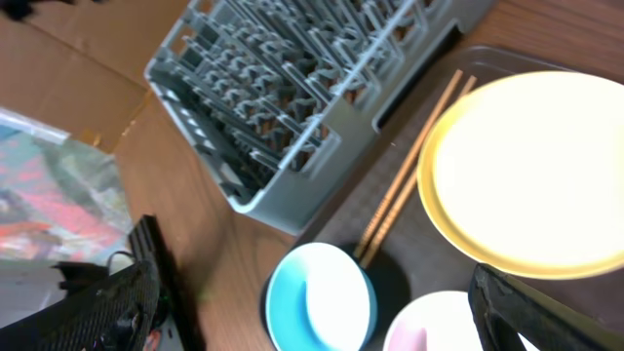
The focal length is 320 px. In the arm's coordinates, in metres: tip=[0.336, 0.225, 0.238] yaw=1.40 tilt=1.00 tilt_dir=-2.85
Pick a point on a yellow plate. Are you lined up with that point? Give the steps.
Yellow plate: at (521, 162)
Going straight down, the gripper lands at: (457, 308)
Gap right in the image ≈ 0.071 m
Gap up in the image ≈ 0.124 m
Image right, in the arm's axes = (cos(yaw), sin(yaw)) = (cos(1.40), sin(1.40)) = (0.170, 0.985)
Image up, in the arm's axes = (-sin(yaw), cos(yaw)) = (-0.985, 0.170)
Move = gap right * image right + gap up * image up = 0.071 * (0.170, 0.985) + 0.124 * (-0.985, 0.170) = (-0.110, 0.091) m
New position = tip + move = (0.336, 0.225) + (-0.110, 0.091) = (0.226, 0.316) m
Length of the move = sqrt((-0.110)^2 + 0.091^2) = 0.143 m
Lined up (within 0.02 m)? 0.143 >= 0.02, so no
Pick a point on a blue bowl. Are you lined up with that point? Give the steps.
Blue bowl: at (322, 301)
Going straight down, the gripper lands at: (457, 308)
Gap right in the image ≈ -0.147 m
Gap up in the image ≈ 0.008 m
Image right, in the arm's axes = (cos(yaw), sin(yaw)) = (cos(1.40), sin(1.40)) = (0.170, 0.985)
Image up, in the arm's axes = (-sin(yaw), cos(yaw)) = (-0.985, 0.170)
Move = gap right * image right + gap up * image up = -0.147 * (0.170, 0.985) + 0.008 * (-0.985, 0.170) = (-0.033, -0.143) m
New position = tip + move = (0.336, 0.225) + (-0.033, -0.143) = (0.303, 0.082) m
Length of the move = sqrt((-0.033)^2 + (-0.143)^2) = 0.147 m
Lined up (within 0.02 m)? 0.147 >= 0.02, so no
